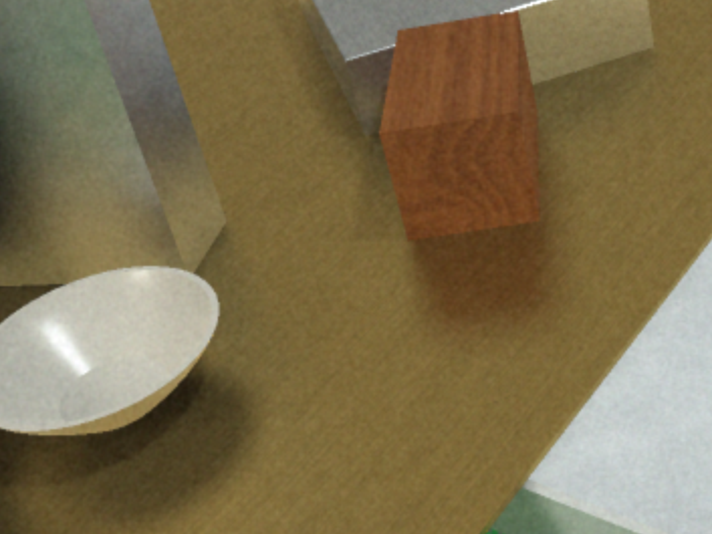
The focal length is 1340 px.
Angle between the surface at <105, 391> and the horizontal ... 0°
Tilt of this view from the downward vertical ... 58°
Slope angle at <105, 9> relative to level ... 90°
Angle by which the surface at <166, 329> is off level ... 41°
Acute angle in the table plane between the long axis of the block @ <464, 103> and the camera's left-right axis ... 84°
